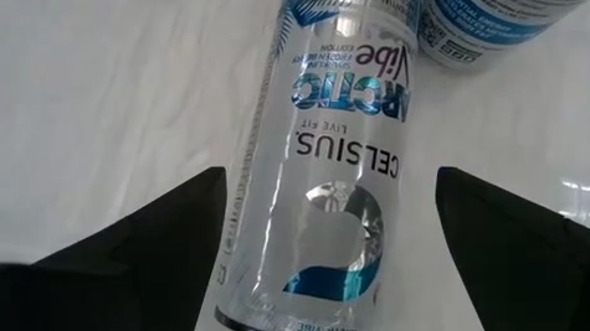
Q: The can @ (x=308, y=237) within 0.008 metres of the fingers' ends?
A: No
